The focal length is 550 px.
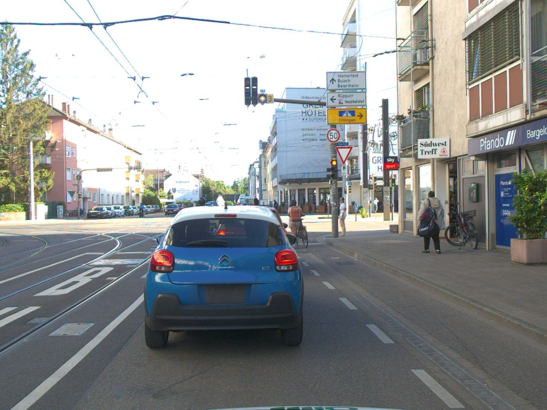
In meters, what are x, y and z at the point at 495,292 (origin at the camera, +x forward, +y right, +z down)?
(8.43, 3.42, 1.28)

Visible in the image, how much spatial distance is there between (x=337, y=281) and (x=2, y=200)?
62518 mm

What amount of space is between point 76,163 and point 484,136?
222 feet

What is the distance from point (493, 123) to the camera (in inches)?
519

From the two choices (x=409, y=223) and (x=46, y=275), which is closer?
(x=46, y=275)

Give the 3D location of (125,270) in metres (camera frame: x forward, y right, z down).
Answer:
(12.85, -3.41, 1.43)

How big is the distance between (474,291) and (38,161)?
220 feet

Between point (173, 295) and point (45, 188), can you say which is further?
point (45, 188)

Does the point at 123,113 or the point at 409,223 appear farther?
the point at 123,113

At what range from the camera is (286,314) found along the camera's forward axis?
5592 mm

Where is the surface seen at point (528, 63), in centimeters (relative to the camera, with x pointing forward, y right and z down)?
(1160, 541, -286)

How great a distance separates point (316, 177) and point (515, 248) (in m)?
62.6

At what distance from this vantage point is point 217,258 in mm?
5583

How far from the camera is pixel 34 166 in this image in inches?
2345

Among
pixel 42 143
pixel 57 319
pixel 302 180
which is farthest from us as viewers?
pixel 302 180

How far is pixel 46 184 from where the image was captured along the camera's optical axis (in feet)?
222

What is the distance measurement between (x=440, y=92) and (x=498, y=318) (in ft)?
41.0

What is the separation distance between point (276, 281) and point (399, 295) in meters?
4.18

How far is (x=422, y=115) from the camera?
62.4 ft

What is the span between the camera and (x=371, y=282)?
10824 millimetres

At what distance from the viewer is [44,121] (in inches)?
2359

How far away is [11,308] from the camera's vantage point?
8.25 metres

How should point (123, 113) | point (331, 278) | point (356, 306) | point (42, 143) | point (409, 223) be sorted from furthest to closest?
1. point (42, 143)
2. point (123, 113)
3. point (409, 223)
4. point (331, 278)
5. point (356, 306)
